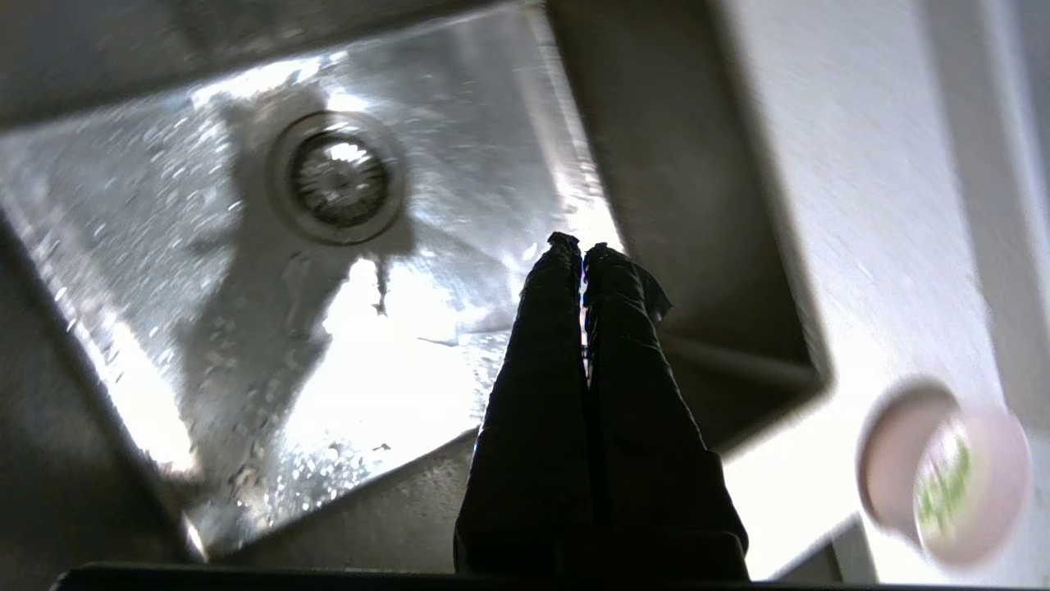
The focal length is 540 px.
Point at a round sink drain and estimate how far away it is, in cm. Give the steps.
Location: (333, 162)
Edges: (337, 112), (337, 243)
Span in pixels = 243 - 112 = 131 px
Real span: about 11.6 cm
Distance = focal length * real span / span in pixels = 540 * 11.6 / 131 = 47.8 cm
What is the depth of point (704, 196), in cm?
43.0
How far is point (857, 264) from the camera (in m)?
0.41
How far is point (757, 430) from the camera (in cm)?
38.5
